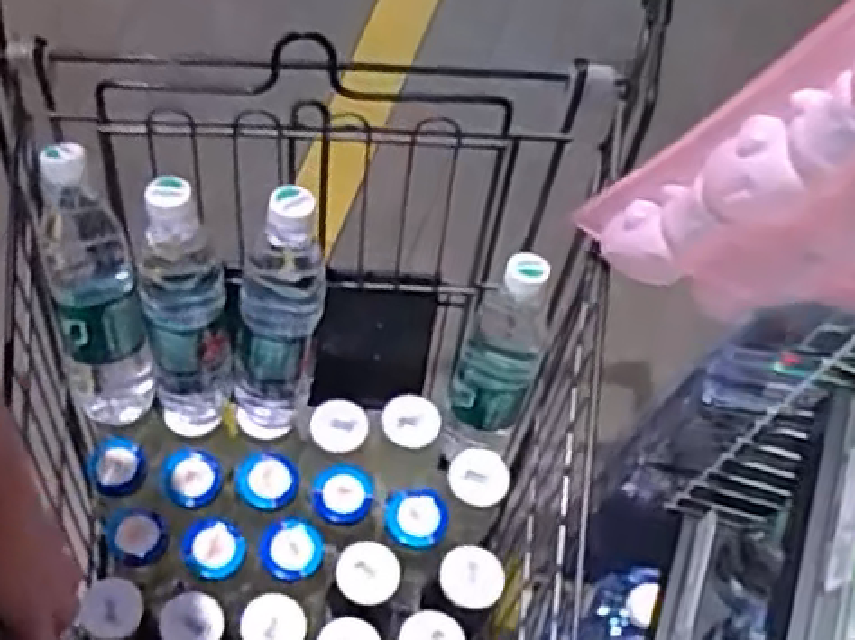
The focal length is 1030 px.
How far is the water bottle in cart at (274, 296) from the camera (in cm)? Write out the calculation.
Endpoints: (292, 183), (271, 439)
True size ≈ 19.7 cm
Size in the image = √((292 − 271)² + (439 − 183)²) = 257 px
Distance = focal length × true size / size in the image = 1030 × 19.7 / 257 = 79.0 cm
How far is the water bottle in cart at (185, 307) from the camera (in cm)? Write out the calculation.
Endpoints: (171, 174), (198, 437)
True size ≈ 20.2 cm
Size in the image = √((198 − 171)² + (437 − 174)²) = 264 px
Distance = focal length × true size / size in the image = 1030 × 20.2 / 264 = 78.8 cm
